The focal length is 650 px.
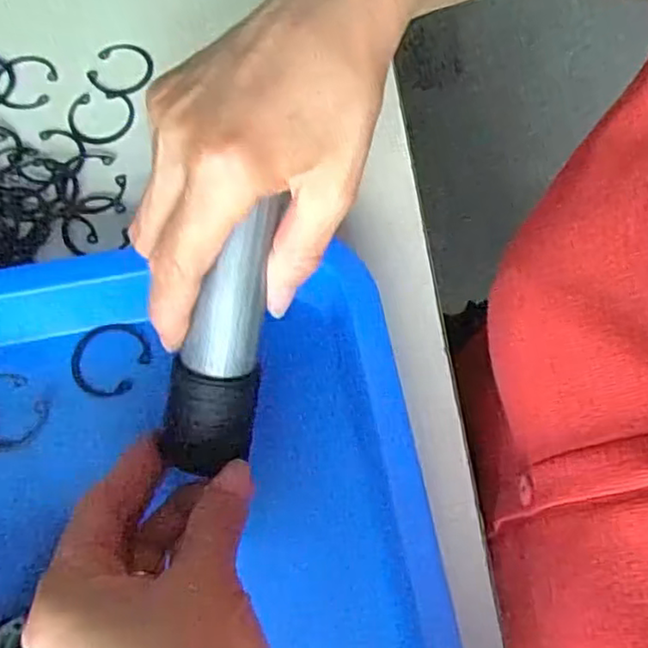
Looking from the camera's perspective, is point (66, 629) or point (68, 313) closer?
point (66, 629)

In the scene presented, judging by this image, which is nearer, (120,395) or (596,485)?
(596,485)

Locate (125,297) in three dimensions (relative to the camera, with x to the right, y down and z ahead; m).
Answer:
(-0.094, -0.013, 0.311)

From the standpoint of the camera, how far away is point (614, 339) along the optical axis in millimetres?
200

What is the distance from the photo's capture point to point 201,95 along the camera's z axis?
22.1 cm

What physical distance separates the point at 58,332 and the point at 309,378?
124mm

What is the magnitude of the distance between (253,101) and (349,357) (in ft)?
0.472

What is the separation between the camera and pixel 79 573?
21.2 cm

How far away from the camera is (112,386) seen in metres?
0.317

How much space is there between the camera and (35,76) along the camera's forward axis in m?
0.376

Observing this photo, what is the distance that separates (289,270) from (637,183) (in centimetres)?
12.9

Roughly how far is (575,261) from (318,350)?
0.446ft

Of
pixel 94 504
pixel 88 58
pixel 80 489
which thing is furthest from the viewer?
pixel 88 58

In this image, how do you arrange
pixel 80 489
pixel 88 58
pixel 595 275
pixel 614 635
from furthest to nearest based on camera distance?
pixel 88 58
pixel 80 489
pixel 595 275
pixel 614 635

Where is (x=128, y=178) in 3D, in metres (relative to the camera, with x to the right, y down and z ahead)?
(-0.106, -0.079, 0.353)

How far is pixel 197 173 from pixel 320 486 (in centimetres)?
17.1

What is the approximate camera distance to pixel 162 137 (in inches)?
8.84

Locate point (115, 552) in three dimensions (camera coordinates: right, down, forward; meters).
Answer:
(-0.070, 0.077, 0.226)

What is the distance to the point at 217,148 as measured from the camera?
0.212 m

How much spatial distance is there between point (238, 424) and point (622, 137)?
180 millimetres

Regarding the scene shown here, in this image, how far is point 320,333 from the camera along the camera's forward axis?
31.7 centimetres

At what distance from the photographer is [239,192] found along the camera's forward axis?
22.0cm

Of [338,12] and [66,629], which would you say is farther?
[338,12]
